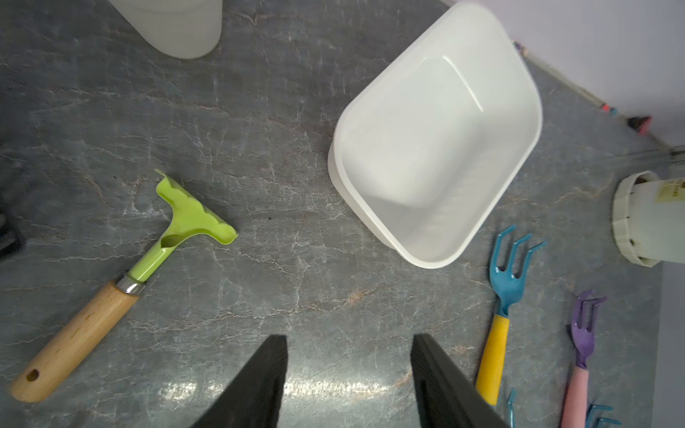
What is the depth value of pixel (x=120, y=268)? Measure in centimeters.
Somewhere near 19.3 centimeters.
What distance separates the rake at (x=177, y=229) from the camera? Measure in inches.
Looks like 7.9 inches.
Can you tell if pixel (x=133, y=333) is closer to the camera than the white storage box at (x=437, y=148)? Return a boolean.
true
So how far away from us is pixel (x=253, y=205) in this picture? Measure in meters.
Maybe 0.228 meters.
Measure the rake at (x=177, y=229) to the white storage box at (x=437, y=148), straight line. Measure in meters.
Straight line: 0.290 meters.
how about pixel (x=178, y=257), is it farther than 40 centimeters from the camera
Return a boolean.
false
